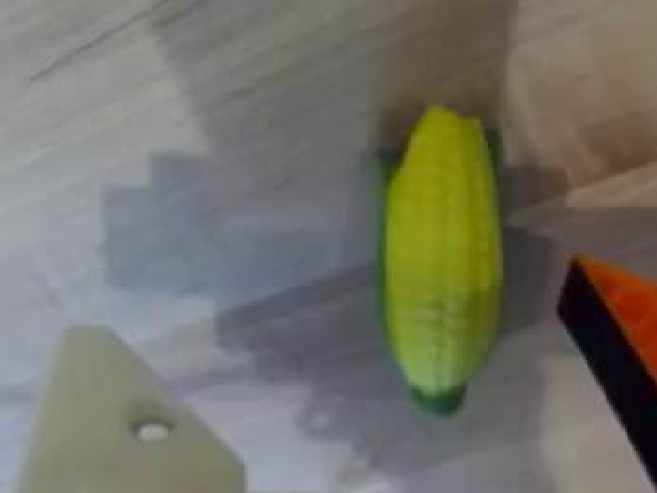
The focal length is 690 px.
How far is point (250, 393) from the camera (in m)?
0.246
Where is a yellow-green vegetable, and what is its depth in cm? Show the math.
Location: (440, 200)
Endpoints: (383, 259), (499, 259)
Apparent span = 499 − 383 = 116 px
Actual span ≈ 3.2 cm
Distance from the camera = focal length × actual span / apparent span = 690 × 3.2 / 116 = 19.0 cm
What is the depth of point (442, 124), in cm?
19.2
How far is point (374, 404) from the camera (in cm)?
24.7
